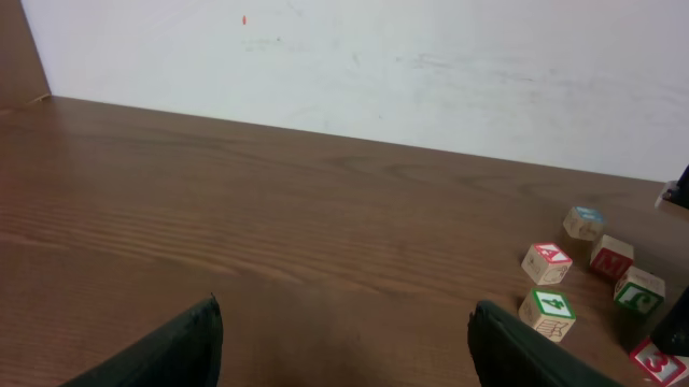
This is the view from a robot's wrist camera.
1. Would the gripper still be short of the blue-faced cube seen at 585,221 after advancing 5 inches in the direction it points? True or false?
true
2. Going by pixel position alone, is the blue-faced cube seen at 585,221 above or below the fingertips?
above
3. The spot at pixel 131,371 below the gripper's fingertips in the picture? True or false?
true
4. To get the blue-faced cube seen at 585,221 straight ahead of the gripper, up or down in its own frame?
down
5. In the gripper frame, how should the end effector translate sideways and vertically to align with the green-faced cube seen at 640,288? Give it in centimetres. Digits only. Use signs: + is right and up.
(27.9, -15.3)
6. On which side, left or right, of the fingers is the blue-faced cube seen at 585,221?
right
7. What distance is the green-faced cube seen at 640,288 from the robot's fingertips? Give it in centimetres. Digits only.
36.8
